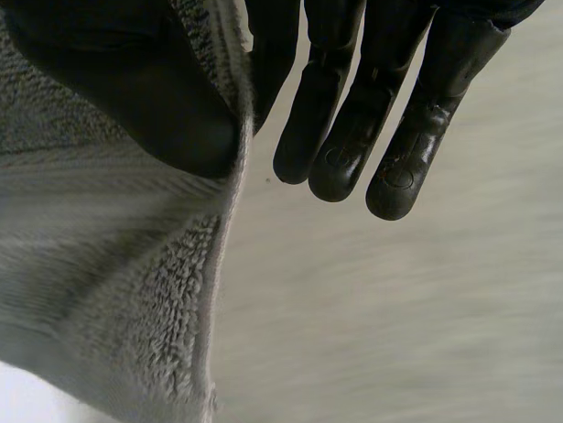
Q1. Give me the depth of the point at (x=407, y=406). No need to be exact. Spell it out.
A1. Sixty centimetres.

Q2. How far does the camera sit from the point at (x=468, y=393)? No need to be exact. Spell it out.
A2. Sixty centimetres.

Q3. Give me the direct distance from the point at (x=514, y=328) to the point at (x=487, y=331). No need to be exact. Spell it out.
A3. Four centimetres.

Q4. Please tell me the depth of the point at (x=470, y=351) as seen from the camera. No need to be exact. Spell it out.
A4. Fifty-nine centimetres.

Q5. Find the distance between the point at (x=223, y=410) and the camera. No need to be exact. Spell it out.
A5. Sixty-one centimetres.

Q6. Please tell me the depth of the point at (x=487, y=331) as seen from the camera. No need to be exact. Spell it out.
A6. Fifty-eight centimetres.

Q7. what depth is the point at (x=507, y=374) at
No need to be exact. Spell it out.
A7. Fifty-nine centimetres.

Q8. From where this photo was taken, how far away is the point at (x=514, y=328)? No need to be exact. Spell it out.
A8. Fifty-eight centimetres.

